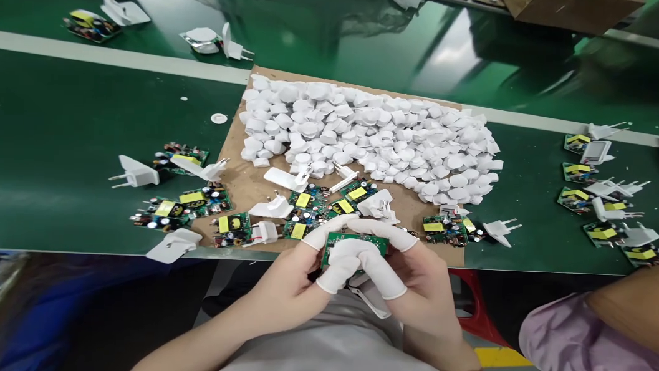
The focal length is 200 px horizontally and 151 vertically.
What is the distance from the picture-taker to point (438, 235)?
0.26m

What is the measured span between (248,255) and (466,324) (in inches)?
34.55

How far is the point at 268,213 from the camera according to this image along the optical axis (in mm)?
230

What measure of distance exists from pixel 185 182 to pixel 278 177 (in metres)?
0.14

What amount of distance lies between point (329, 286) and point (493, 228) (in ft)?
0.90

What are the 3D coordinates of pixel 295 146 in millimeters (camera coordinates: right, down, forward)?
(-42, -64, 255)

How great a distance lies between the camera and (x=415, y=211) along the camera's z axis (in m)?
0.29

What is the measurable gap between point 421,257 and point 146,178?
324 mm

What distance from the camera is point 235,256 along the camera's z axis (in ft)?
0.81

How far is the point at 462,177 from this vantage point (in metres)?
0.27

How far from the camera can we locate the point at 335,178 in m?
0.29

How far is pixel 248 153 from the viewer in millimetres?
265

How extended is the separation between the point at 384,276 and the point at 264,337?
0.21 metres

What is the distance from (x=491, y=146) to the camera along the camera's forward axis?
10.63 inches

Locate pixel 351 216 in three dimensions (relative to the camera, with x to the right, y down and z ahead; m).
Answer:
(0.021, 0.040, 0.181)

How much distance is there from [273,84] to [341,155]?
0.16 meters

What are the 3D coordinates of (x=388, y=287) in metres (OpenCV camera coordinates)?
(0.044, 0.100, 0.135)

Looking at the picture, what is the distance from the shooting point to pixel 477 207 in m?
0.31
